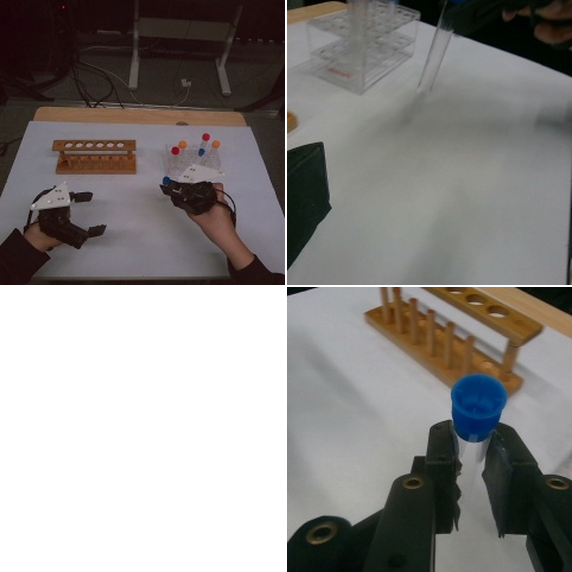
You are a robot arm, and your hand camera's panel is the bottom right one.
distance camera the blue cap near (478, 406)
The distance between the lens and the blue cap near (478, 406) is 0.077 m.

What's the depth of pixel (300, 339) in this frame?
The distance from the camera to pixel (300, 339) is 0.366 m.

How far back from the lens is pixel (555, 303)?
The estimated depth of pixel (555, 303) from the camera is 1.454 m.

Which is further off, pixel (300, 362) or pixel (430, 483)?
Comparing pixel (300, 362) with pixel (430, 483), the object at greater depth is pixel (300, 362).

How far does pixel (567, 504) lie from the point of view of this shot?
Pixel (567, 504) has a depth from the camera of 0.061 m.

